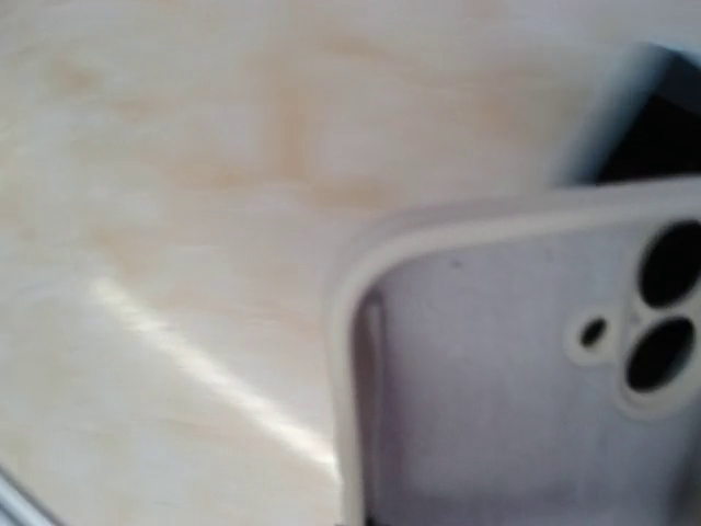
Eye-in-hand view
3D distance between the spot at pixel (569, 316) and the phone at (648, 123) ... 87 millimetres
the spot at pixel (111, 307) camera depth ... 227 millimetres
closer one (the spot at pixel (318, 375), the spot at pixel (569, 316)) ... The spot at pixel (569, 316)
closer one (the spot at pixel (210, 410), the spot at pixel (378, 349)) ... The spot at pixel (378, 349)
